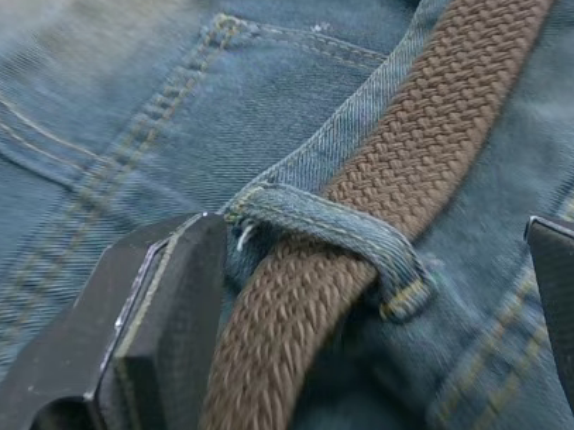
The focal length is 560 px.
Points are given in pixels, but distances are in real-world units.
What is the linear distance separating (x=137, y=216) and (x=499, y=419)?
9.4 cm

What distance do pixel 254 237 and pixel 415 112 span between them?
0.185 feet

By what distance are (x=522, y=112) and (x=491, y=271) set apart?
5.5cm

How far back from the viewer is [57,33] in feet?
0.593

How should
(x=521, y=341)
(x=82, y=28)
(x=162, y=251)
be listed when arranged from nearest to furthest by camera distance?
1. (x=162, y=251)
2. (x=521, y=341)
3. (x=82, y=28)

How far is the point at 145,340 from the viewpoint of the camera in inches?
2.44

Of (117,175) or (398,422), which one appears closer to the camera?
(398,422)

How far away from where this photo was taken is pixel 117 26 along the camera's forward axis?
18.3 centimetres

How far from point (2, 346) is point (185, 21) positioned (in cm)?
11.5

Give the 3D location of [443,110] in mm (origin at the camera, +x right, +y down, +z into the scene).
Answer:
(42, -28, 145)

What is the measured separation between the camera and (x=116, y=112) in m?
0.162

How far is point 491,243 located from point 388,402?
0.044 meters

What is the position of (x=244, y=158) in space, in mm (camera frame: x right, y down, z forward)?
(-11, -15, 150)

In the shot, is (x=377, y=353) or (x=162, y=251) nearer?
(x=162, y=251)

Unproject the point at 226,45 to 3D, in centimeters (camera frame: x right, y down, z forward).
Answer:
(-1.9, -5.4, 17.9)

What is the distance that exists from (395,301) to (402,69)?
3.09 inches

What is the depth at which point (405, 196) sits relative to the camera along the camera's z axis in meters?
0.128

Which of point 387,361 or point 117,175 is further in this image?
point 117,175

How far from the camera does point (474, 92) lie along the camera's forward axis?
14.7 cm

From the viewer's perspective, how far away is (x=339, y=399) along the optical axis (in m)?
0.110

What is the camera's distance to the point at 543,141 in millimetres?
140

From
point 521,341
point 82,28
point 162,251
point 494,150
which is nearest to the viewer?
point 162,251

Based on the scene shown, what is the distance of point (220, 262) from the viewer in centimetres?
9.0
